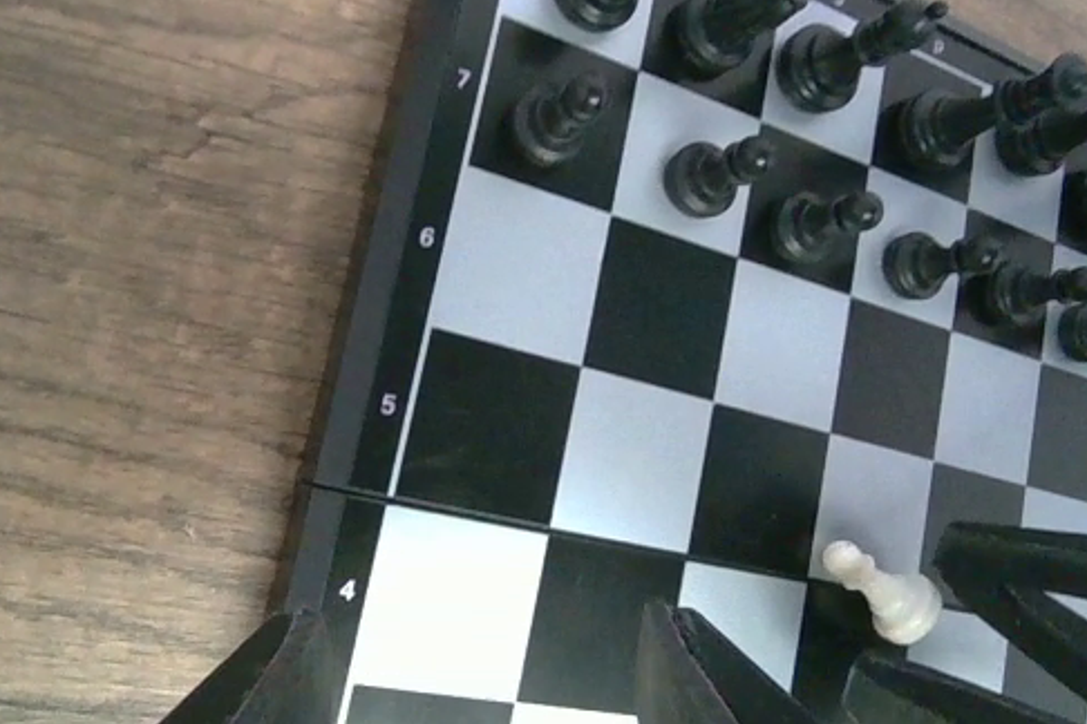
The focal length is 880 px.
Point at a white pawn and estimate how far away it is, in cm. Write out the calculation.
Pixel: (906, 602)
Endpoints: (839, 541), (929, 631)
Size in pixels = sqrt((929 - 839)^2 + (631 - 541)^2) = 127 px
Physical size: about 2.7 cm
Depth = focal length * physical size / size in pixels = 880 * 2.7 / 127 = 18.7 cm
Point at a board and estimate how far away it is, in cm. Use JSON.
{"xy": [598, 412], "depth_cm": 17.4}
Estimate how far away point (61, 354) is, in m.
0.155
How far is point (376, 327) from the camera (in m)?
0.159
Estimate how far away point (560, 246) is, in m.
0.173
